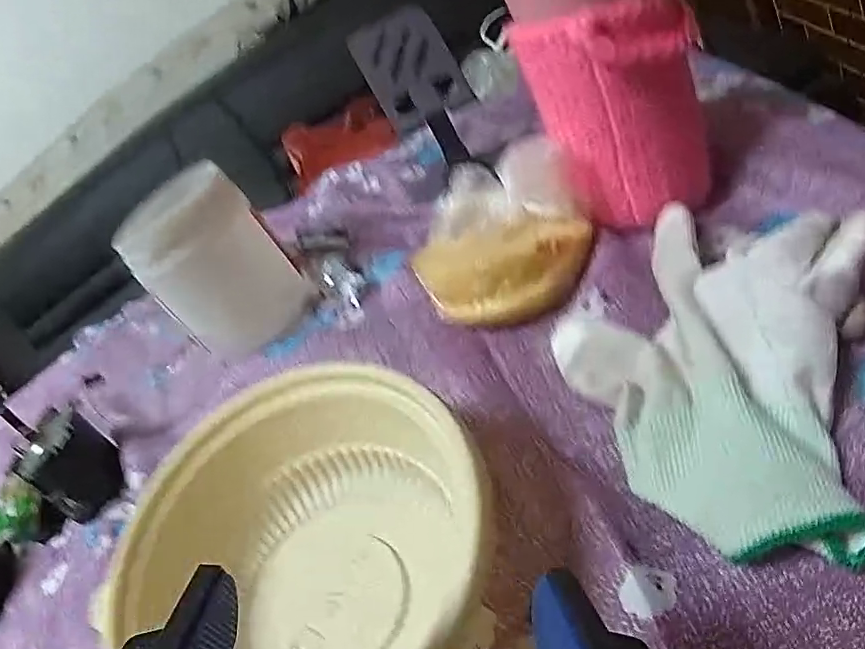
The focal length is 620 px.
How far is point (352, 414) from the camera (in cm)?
22.3
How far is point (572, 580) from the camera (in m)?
0.11
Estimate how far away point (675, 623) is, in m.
0.15
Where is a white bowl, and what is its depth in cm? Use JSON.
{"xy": [338, 491], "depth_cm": 23.8}
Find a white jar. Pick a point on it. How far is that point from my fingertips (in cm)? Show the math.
Where the fingertips would meet: pixel (386, 585), depth: about 12.9 cm
White jar: pixel (193, 242), depth: about 32.6 cm
Forward = object depth - fingertip depth = 32.6 - 12.9 = 19.7 cm
Right of the fingertips: about -10.7 cm
Down from the fingertips: about -13.5 cm
Total distance = sqrt(forward^2 + right^2 + down^2) = sqrt(19.7^2 + (-10.7)^2 + (-13.5)^2) = 26.2 cm
